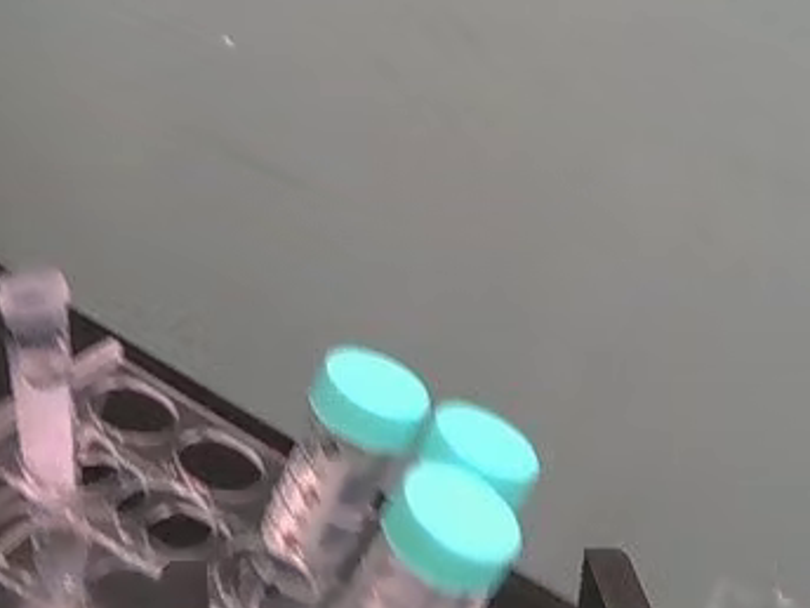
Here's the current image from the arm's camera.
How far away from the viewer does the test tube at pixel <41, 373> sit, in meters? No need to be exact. 0.25 meters.
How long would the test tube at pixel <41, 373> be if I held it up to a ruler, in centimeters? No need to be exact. 7 centimeters.
